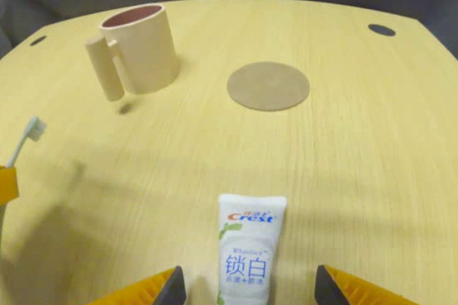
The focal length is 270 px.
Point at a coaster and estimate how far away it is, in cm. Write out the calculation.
Position in the image: (269, 88)
Endpoints: (227, 86), (309, 86)
Apparent size = 309 − 227 = 82 px
Real size ≈ 8.8 cm
Depth = focal length × real size ÷ apparent size = 270 × 8.8 ÷ 82 = 29.0 cm
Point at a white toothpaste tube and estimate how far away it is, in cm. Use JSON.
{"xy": [250, 213], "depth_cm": 17.2}
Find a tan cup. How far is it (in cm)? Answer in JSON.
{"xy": [130, 52], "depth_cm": 22.7}
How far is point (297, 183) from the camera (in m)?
0.200
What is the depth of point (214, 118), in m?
0.247
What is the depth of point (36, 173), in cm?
20.6
